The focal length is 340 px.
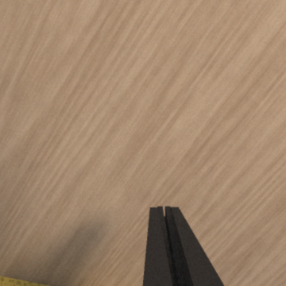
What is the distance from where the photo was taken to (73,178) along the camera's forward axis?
0.16 m

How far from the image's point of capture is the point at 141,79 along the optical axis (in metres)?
0.14

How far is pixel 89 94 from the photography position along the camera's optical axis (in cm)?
14.2

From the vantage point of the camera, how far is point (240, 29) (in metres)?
0.13

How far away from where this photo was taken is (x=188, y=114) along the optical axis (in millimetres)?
144

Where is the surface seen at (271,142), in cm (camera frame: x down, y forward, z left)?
(0.0, 14.7, -5.4)

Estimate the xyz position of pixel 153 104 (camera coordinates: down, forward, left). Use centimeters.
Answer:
(-1.6, 14.3, -0.4)

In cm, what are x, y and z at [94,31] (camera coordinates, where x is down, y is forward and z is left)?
(-4.4, 13.4, 1.9)

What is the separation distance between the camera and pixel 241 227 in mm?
161

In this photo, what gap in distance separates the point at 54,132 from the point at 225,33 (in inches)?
3.20

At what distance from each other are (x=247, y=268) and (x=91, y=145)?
0.319 feet

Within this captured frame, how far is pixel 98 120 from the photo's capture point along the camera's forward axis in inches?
5.74

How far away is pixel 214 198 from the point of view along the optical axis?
157 millimetres

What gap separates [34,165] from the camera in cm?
15.4
